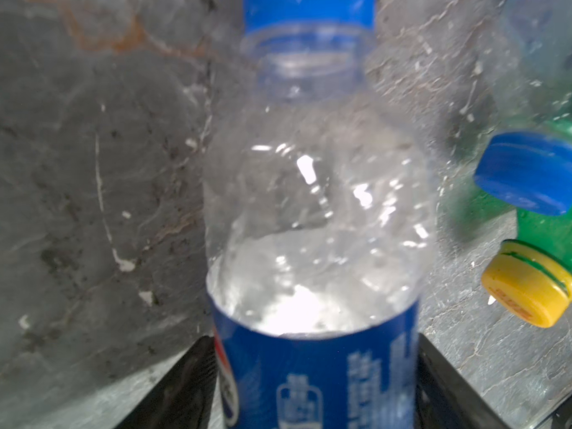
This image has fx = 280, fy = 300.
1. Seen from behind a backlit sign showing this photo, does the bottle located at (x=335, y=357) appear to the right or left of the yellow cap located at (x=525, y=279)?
Right.
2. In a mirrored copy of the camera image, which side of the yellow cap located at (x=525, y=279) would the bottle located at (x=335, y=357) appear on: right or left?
Right.
